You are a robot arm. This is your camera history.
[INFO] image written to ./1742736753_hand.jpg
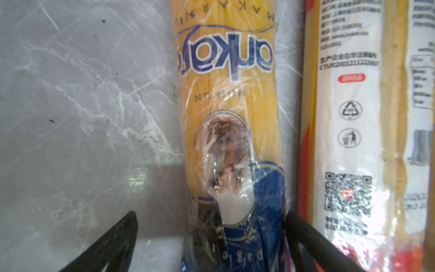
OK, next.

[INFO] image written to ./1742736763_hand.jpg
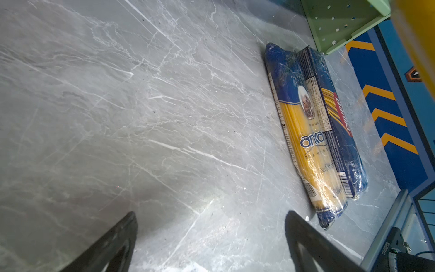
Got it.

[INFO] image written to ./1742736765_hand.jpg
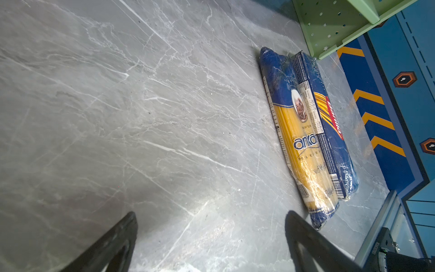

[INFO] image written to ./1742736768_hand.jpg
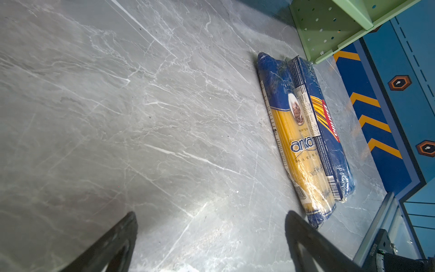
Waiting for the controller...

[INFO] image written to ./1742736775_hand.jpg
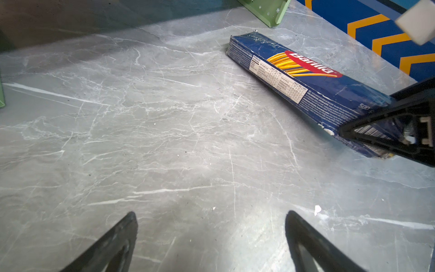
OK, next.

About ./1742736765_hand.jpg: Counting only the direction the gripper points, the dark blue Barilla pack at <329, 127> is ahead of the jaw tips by one hundred ninety-one millimetres.
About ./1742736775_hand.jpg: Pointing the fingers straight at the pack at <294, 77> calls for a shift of one hundred twenty-one millimetres right and fifty-six millimetres up.
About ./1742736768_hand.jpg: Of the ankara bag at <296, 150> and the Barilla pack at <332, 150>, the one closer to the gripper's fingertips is the ankara bag.
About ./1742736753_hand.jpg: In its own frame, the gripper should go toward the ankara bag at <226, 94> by eight millimetres right and sixty-nine millimetres up.
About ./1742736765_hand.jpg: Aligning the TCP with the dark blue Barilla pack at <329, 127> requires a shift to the right.
